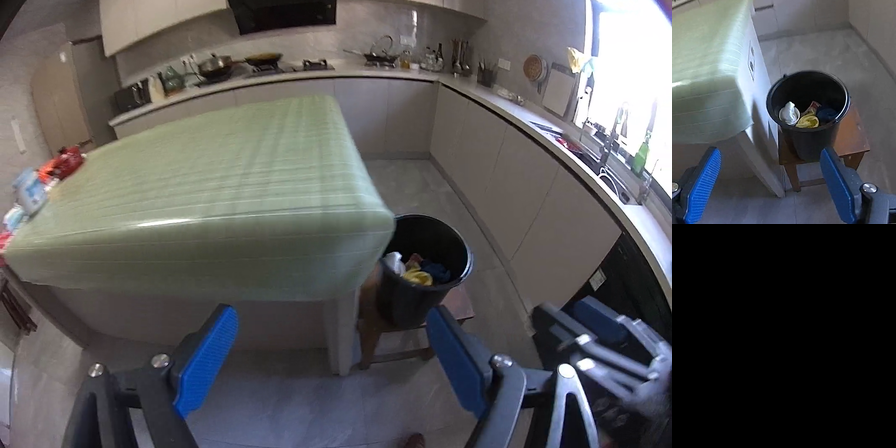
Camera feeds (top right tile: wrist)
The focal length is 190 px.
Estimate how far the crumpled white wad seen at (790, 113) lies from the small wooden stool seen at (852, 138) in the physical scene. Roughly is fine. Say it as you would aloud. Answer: two hundred eighty-one millimetres
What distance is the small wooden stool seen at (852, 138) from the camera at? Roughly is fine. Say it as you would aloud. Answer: six hundred seventy-eight millimetres
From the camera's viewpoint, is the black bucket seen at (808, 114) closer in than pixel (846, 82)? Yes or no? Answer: yes
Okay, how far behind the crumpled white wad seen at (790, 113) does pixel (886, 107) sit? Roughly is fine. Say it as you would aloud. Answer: six hundred fifty-five millimetres
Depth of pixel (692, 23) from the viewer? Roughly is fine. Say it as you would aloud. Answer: five hundred ninety-nine millimetres
